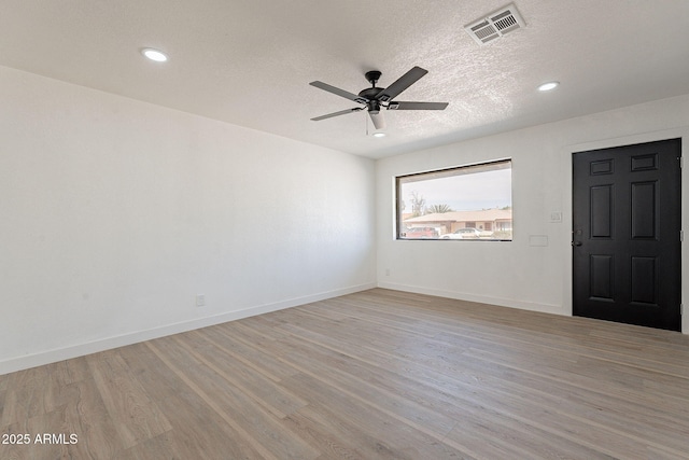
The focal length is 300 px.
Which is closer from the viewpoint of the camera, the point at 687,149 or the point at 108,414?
the point at 108,414

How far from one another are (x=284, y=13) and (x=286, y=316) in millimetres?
3434

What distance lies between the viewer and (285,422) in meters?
1.86

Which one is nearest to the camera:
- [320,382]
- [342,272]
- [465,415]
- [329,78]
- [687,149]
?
[465,415]

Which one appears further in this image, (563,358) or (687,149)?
(687,149)

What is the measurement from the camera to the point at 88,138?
2.97 m

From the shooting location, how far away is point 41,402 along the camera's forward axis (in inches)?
83.2

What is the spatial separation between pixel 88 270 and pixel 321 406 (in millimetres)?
2668

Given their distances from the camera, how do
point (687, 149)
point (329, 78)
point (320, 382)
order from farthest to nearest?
point (687, 149) → point (329, 78) → point (320, 382)

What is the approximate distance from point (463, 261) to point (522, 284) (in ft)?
3.00

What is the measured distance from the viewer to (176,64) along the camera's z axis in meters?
2.54

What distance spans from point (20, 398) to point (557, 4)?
4.53 m

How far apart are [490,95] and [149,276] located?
4.19 metres

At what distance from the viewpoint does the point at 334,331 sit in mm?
3508

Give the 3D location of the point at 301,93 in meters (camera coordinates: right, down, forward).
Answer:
(-0.43, -1.40, 3.06)

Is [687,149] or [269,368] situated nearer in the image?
[269,368]

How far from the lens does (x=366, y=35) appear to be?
85.5 inches

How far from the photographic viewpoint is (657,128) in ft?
11.2

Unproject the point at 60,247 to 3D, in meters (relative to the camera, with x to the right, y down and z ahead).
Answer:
(-2.67, 0.16, 2.82)

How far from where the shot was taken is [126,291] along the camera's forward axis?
10.4ft

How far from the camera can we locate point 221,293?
3.90 meters

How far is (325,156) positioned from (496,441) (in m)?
4.44

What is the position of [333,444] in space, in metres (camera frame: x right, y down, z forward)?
(-0.06, 1.19, 1.67)
